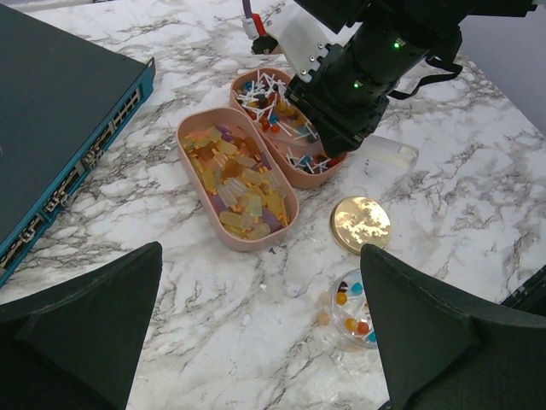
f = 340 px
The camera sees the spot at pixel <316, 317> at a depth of 39.2 cm.
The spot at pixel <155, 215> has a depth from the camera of 40.4 cm.
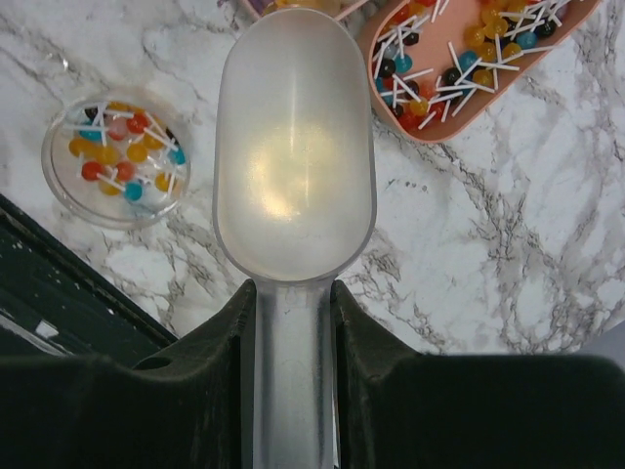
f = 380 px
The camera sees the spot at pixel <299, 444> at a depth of 12.2 cm.
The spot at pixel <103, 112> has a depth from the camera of 26.0 cm.
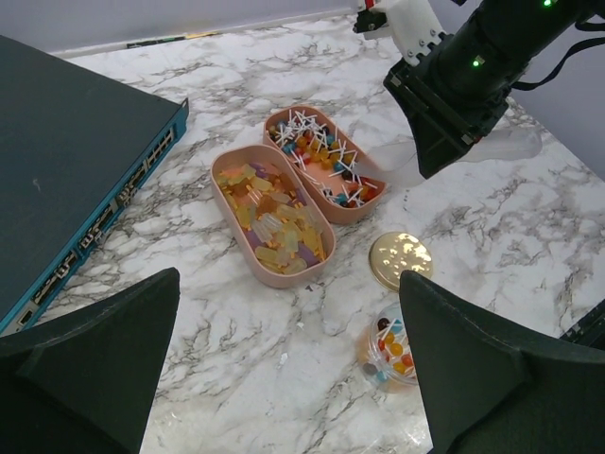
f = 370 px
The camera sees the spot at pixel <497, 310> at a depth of 47.6 cm.
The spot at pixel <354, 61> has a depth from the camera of 70.1 cm.
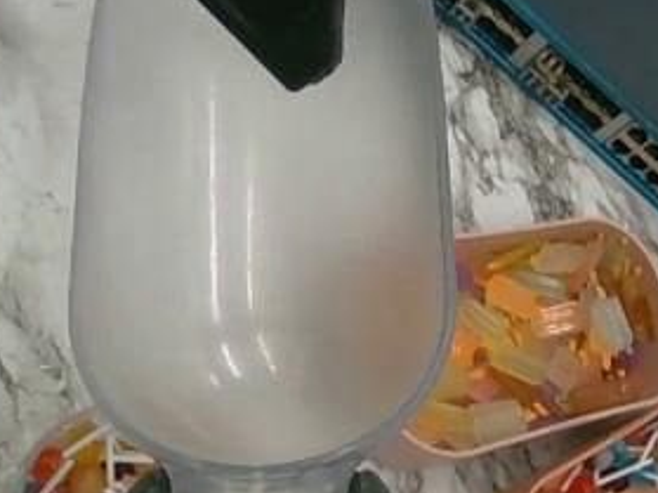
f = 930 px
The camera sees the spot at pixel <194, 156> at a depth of 17.3 cm.
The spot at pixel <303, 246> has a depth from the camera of 16.6 cm.
